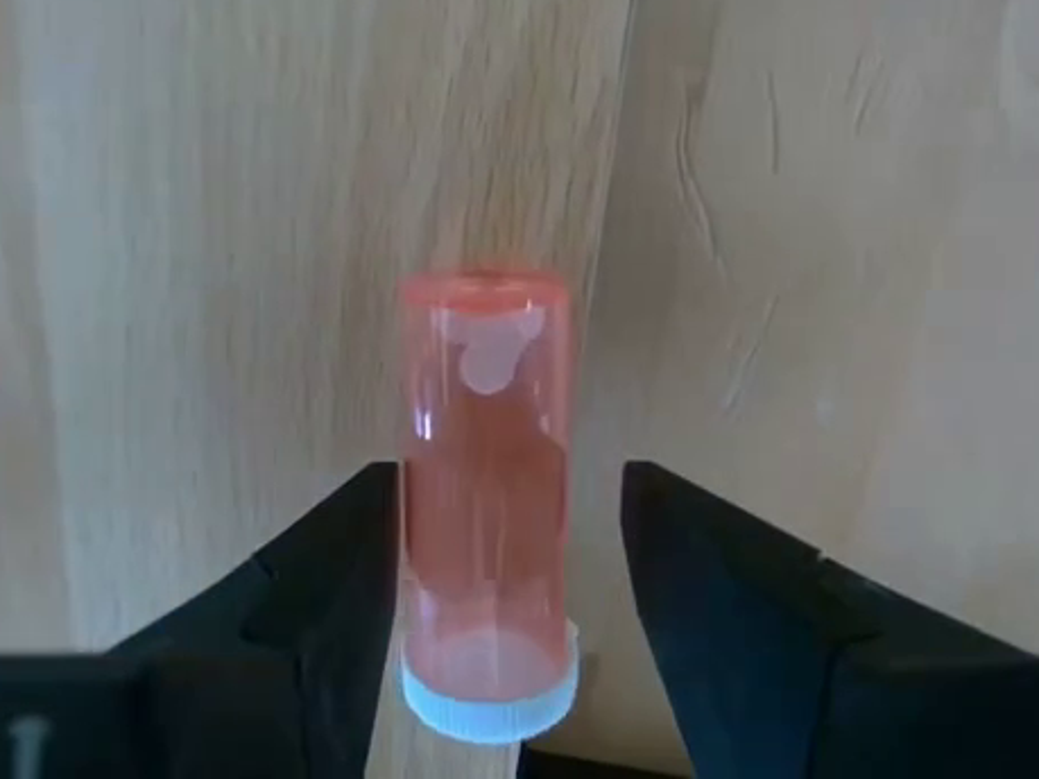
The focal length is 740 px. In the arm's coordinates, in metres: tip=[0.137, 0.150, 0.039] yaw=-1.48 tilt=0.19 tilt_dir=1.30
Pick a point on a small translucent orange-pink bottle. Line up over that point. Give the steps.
Small translucent orange-pink bottle: pixel (485, 497)
Where the gripper would land: (523, 491)
Gap right in the picture: about -0.005 m
Gap up in the picture: about 0.002 m
Picture right, in the arm's axes = (cos(yaw), sin(yaw)) = (cos(-1.48), sin(-1.48)) = (0.091, -0.996)
Picture up, in the arm's axes = (-sin(yaw), cos(yaw)) = (0.996, 0.091)
Move = gap right * picture right + gap up * picture up = -0.005 * (0.091, -0.996) + 0.002 * (0.996, 0.091) = (0.002, 0.005) m
New position = tip + move = (0.137, 0.150) + (0.002, 0.005) = (0.139, 0.155) m
Length of the move = sqrt(0.002^2 + 0.005^2) = 0.005 m
Lined up before the move (within 0.02 m)? 0.005 < 0.02, so yes
